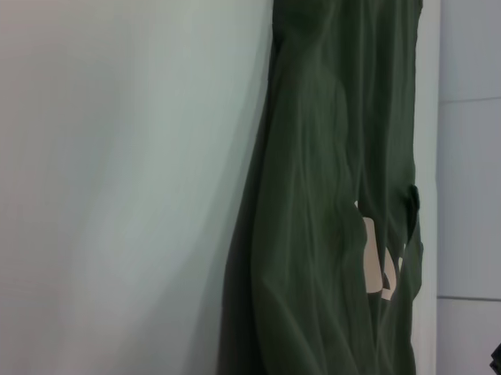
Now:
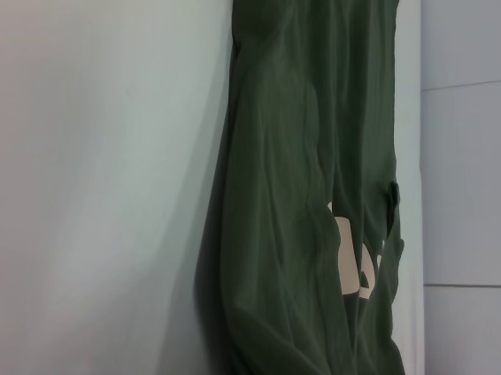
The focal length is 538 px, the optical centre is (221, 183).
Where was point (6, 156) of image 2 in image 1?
[80, 125]
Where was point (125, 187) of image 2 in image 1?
[177, 165]
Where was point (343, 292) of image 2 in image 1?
[368, 290]
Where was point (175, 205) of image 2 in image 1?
[219, 189]
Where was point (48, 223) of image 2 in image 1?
[112, 192]
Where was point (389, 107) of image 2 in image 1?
[409, 115]
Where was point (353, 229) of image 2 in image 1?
[377, 229]
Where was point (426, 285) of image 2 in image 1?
[438, 297]
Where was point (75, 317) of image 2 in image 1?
[132, 284]
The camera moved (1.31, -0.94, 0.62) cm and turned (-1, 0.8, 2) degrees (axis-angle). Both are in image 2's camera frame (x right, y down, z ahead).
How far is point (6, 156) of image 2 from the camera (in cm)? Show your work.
Same point in image 1: (80, 125)
Lens distortion: small
Without the rotation = (80, 125) rotated by (1, -0.8, -2) degrees = (70, 120)
Shift in x = 70 − 6 = 64 px
Pixels from centre = 70 − 221 = -151 px
Depth = (focal length × move right − pixels from centre × move ahead) / shift = (538 × 1.31 − (-151) × 0.62) / 64 = (704.78 − (-93.62)) / 64 = 798.4 / 64 = 12.5 cm
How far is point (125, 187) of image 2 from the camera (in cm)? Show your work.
Same point in image 1: (177, 165)
Lens distortion: small
Without the rotation = (177, 165) rotated by (1, -0.8, -2) degrees = (169, 157)
Shift in x = 169 − 125 = 44 px
Pixels from centre = 169 − 221 = -52 px
Depth = (focal length × move right − pixels from centre × move ahead) / shift = (538 × 1.31 − (-52) × 0.62) / 44 = (704.78 − (-32.24)) / 44 = 737.02 / 44 = 16.8 cm
